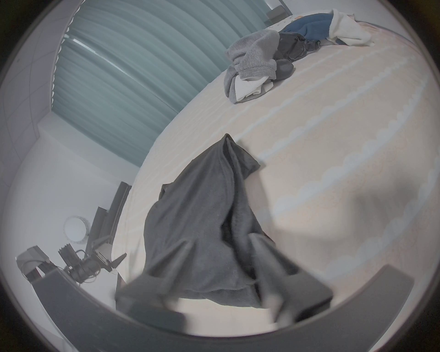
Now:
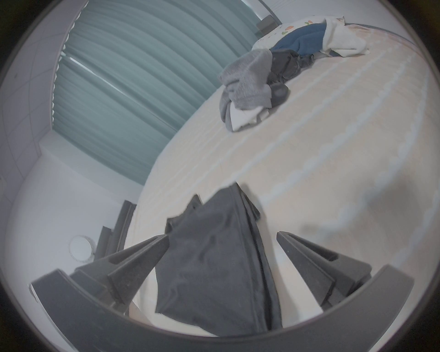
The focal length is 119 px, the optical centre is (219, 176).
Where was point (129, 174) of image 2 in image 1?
[127, 156]
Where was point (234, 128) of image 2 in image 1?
[238, 99]
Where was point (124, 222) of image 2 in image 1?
[119, 203]
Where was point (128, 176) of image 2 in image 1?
[126, 158]
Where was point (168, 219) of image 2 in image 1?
[163, 185]
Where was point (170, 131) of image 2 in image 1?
[171, 113]
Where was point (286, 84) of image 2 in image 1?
[292, 62]
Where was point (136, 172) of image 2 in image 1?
[135, 154]
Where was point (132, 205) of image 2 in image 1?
[128, 187]
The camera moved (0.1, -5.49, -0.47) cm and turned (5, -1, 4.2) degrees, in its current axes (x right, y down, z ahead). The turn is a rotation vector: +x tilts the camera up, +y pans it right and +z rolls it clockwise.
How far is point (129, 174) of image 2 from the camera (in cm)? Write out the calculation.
Match in image 1: (127, 156)
Lens distortion: too large to triangulate
Estimated depth: about 203.9 cm
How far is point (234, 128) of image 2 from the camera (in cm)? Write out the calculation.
Match in image 1: (238, 99)
Lens distortion: too large to triangulate
Estimated depth: about 28.3 cm
